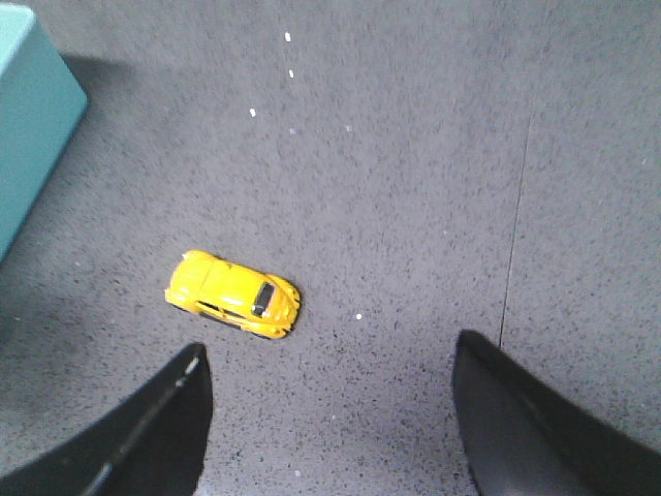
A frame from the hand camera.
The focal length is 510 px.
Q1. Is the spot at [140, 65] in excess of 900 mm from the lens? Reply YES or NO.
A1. NO

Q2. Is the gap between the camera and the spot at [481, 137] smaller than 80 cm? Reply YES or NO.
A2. YES

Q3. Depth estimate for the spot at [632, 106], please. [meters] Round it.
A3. 0.44 m

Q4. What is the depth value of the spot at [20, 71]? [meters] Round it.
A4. 0.42 m

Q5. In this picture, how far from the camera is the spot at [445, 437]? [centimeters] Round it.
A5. 35 cm

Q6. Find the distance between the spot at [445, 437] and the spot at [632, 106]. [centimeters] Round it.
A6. 32 cm

